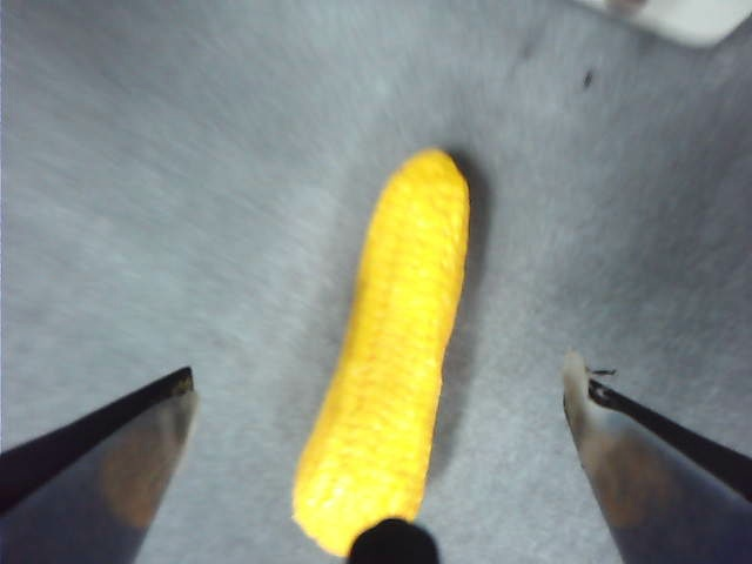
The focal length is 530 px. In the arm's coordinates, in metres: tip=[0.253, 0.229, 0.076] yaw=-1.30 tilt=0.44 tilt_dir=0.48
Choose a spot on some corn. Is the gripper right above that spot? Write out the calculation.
Corn: pixel (394, 341)
Spot straight below the gripper: (393, 370)
Gap right in the picture: about 0.000 m
Gap up in the picture: about 0.009 m
Picture right, in the arm's axes = (cos(yaw), sin(yaw)) = (cos(-1.30), sin(-1.30)) = (0.267, -0.964)
Picture up, in the arm's axes = (-sin(yaw), cos(yaw)) = (0.964, 0.267)
Move = gap right * picture right + gap up * picture up = 0.000 * (0.267, -0.964) + 0.009 * (0.964, 0.267) = (0.009, 0.002) m
New position = tip + move = (0.253, 0.229) + (0.009, 0.002) = (0.262, 0.231) m
Distance to move = sqrt(0.009^2 + 0.002^2) = 0.009 m
Lined up (within 0.02 m)? 0.009 < 0.02, so yes
